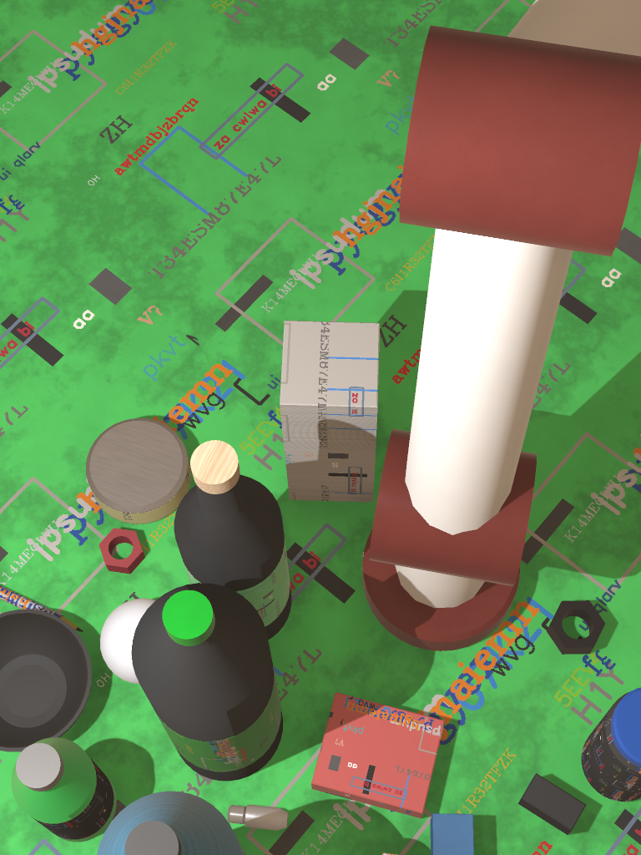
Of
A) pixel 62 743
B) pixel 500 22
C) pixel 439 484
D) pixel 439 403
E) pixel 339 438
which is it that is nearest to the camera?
pixel 439 403

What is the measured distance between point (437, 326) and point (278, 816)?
46.6cm

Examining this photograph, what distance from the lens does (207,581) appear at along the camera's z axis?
1007 mm

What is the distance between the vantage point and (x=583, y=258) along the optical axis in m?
1.29

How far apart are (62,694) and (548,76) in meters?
0.69

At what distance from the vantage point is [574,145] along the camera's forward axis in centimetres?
64.6

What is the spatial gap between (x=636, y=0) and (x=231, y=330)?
581 millimetres

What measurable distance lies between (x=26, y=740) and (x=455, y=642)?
1.126 feet

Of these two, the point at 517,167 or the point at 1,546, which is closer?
the point at 517,167

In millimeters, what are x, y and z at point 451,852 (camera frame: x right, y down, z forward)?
(97, 313, 1054)

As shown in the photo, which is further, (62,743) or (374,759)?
(374,759)

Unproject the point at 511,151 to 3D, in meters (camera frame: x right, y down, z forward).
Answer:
(0.087, -0.125, 0.650)

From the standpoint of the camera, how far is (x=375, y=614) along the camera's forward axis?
1.16 m

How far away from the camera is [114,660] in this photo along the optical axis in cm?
109.9

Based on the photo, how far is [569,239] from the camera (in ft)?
2.23

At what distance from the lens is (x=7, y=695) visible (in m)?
1.14

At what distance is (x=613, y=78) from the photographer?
651mm

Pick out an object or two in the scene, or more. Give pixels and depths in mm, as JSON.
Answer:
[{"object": "nut", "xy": [117, 539], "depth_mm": 1183}, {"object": "bottle", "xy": [210, 679], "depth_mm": 881}]
